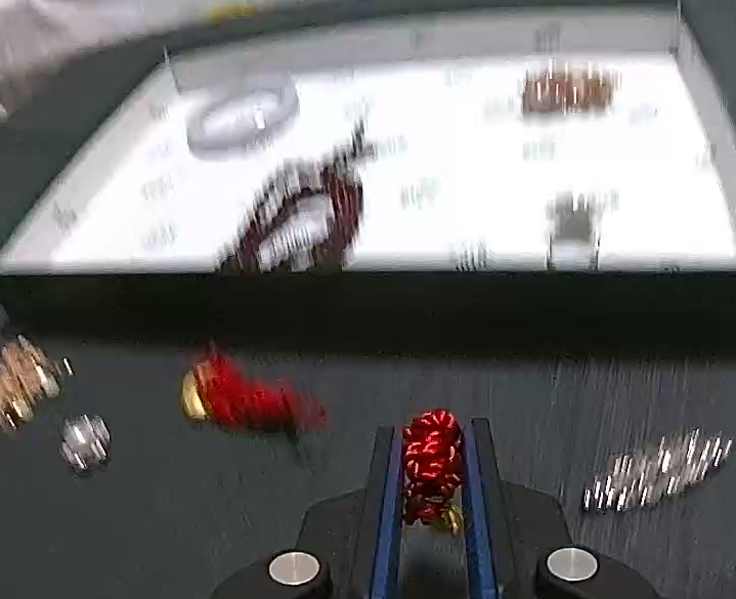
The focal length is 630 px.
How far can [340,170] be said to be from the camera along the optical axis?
0.284 m

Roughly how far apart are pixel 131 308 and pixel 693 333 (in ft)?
0.682

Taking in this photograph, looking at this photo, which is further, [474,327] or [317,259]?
[317,259]

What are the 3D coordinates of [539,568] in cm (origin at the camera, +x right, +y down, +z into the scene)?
(2.2, 3.6, 7.6)

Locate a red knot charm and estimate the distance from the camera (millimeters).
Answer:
[433,460], 122 millimeters

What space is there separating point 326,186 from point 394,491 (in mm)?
195

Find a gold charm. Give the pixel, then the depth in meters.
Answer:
(247, 403), 0.201 meters

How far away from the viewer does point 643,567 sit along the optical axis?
141 mm

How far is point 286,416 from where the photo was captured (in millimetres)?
198

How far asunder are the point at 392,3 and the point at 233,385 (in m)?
0.402

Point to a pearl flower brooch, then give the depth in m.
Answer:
[85, 441], 0.210 m

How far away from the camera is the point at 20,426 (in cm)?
23.0

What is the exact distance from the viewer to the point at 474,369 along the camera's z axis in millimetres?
200

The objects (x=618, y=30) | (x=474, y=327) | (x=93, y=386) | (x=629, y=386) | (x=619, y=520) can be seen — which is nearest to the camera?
(x=619, y=520)

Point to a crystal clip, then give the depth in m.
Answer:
[656, 470], 0.155 m

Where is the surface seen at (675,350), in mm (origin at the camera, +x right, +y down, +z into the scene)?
(98, 17, 184)

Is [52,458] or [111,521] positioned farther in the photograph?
[52,458]

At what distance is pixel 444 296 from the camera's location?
0.193 m

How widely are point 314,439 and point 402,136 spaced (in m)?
0.167

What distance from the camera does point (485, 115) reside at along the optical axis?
0.301 m

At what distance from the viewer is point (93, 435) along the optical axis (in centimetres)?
21.2
